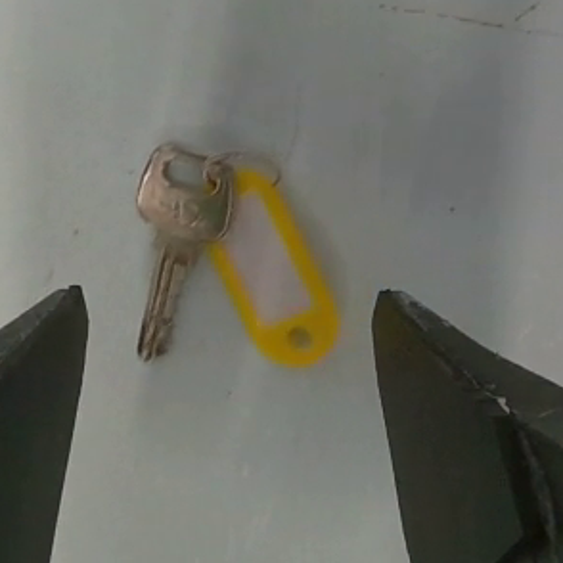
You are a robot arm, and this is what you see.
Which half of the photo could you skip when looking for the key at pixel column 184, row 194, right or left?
right
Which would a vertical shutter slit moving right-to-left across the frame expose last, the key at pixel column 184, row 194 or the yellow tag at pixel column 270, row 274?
the key
